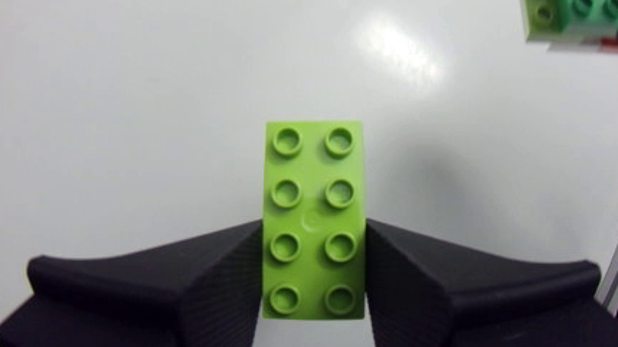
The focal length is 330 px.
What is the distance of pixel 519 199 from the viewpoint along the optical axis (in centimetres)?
23.1

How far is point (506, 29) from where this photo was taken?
0.24 m

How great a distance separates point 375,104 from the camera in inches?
8.90

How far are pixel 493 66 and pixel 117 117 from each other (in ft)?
1.01

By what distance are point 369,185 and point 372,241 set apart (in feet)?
0.44

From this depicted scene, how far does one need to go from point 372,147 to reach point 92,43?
23.8 cm

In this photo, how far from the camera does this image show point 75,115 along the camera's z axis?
8.07 inches

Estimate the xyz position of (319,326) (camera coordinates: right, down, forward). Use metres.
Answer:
(0.007, 0.106, 0.210)

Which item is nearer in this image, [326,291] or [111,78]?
[326,291]

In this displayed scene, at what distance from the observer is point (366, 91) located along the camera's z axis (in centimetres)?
22.6

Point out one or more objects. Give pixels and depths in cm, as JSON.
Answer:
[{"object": "lime brick", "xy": [314, 218], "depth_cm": 9.7}]

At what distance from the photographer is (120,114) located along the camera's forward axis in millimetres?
209

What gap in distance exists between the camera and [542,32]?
0.354ft

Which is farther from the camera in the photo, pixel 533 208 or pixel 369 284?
pixel 533 208

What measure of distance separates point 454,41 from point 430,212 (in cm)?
14.2

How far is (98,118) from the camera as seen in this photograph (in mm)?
207

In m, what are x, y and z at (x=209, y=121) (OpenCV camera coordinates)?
(-0.068, -0.035, 0.215)

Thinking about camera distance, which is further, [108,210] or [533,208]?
[533,208]
